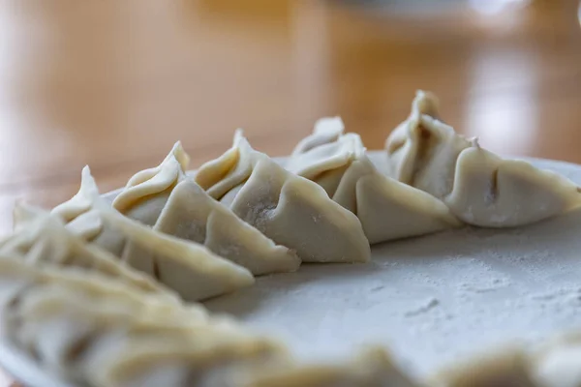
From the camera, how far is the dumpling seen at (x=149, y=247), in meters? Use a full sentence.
Looking through the camera, the dumpling seen at (x=149, y=247) is about 0.441 meters away.
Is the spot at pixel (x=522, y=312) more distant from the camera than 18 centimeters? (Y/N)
Y
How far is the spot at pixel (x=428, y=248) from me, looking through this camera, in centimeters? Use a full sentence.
Relative to the camera, the spot at pixel (x=428, y=248) sits at a depth of 49.9 centimeters.
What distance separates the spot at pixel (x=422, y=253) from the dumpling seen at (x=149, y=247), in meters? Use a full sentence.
The spot at pixel (x=422, y=253) and the dumpling seen at (x=149, y=247) sit about 0.115 meters from each other.
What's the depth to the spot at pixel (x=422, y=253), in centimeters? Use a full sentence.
From the viewpoint of this photo, the spot at pixel (x=422, y=253) is 49.4 centimeters away.
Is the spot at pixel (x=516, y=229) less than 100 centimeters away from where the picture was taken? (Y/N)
Y
